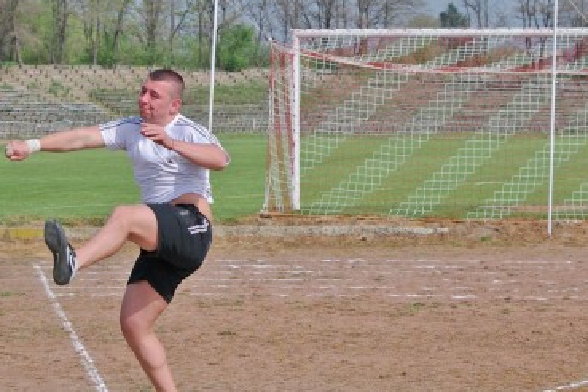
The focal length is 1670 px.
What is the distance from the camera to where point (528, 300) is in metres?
15.5

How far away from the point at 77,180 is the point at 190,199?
26151mm

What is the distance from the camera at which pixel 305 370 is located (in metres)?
11.8

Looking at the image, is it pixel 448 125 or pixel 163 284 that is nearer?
pixel 163 284

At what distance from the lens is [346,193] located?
95.2 ft

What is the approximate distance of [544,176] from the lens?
113ft

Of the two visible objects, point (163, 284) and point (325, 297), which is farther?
point (325, 297)

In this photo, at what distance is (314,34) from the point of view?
2538 centimetres

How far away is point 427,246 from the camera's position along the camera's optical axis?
21657 mm

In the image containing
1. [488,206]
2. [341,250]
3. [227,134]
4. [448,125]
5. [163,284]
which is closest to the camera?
[163,284]

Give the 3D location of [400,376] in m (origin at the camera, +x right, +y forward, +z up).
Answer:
(0.73, 11.46, -1.24)

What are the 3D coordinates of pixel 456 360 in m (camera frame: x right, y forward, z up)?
(1.18, 12.11, -1.20)

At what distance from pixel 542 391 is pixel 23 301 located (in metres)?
6.49

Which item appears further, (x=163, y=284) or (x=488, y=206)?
(x=488, y=206)

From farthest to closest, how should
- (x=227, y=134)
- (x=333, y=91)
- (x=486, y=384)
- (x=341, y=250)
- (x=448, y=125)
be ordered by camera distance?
1. (x=227, y=134)
2. (x=448, y=125)
3. (x=333, y=91)
4. (x=341, y=250)
5. (x=486, y=384)

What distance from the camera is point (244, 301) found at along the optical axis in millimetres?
15654

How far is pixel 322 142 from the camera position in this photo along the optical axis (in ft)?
120

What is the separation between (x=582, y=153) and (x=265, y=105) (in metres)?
37.5

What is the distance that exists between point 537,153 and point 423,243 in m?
18.5

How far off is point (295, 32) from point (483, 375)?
47.3 feet

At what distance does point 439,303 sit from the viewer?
50.4ft

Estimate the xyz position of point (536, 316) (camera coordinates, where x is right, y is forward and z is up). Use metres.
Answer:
(2.10, 14.44, -1.04)

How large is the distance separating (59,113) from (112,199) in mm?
45670
